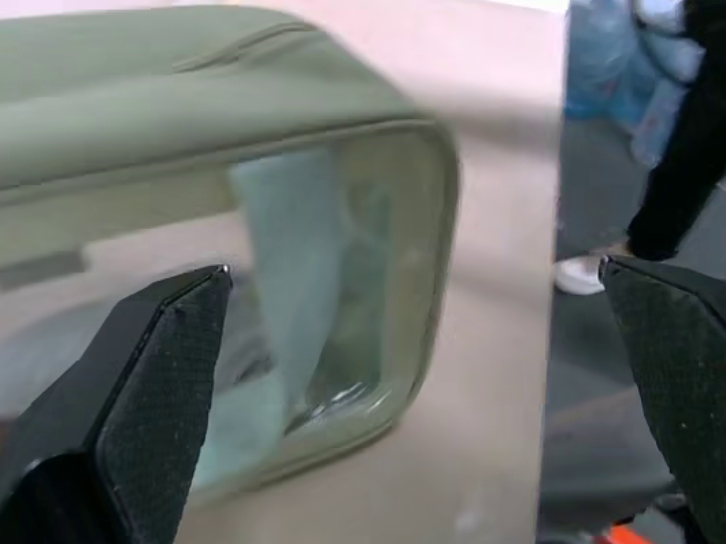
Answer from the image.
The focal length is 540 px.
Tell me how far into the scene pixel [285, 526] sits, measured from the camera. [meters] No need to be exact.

0.21 m

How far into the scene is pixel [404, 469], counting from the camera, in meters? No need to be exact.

0.22 m

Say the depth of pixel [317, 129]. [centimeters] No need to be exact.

13 cm

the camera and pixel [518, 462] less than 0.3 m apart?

yes

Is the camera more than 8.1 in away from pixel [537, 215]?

yes

